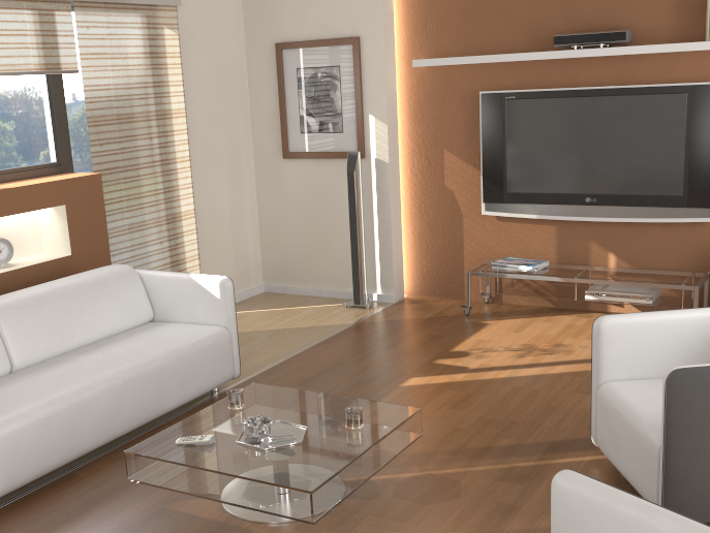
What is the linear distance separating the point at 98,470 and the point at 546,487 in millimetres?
2030

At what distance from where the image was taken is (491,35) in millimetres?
6519

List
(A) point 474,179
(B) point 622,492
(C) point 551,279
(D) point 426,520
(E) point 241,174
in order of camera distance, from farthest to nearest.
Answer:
(E) point 241,174 > (A) point 474,179 > (C) point 551,279 > (D) point 426,520 > (B) point 622,492

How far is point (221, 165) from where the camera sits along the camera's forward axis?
7.07m

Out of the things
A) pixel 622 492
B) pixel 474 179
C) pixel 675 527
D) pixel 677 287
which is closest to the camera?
pixel 675 527

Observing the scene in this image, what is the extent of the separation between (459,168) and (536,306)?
3.82ft

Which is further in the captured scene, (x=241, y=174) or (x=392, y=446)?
(x=241, y=174)

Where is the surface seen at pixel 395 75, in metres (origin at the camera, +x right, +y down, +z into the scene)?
(0.30, -1.41, 6.84)

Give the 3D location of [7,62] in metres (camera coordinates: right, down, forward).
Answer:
(-2.00, -1.17, 5.27)

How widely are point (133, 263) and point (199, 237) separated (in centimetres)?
75

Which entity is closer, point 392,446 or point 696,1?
point 392,446

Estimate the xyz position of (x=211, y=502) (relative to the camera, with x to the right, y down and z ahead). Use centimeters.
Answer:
(-61, 100, 384)

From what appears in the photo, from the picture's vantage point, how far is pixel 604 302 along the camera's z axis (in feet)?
19.9

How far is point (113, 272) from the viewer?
527cm

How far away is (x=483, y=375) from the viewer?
17.3 feet

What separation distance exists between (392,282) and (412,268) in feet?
0.86

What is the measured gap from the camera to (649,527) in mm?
2223

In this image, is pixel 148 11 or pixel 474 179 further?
pixel 474 179

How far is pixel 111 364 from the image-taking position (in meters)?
4.55

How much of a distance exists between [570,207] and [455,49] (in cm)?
141

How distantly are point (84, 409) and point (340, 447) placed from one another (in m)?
1.34

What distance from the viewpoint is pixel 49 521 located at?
3.73m

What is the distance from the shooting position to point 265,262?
299 inches
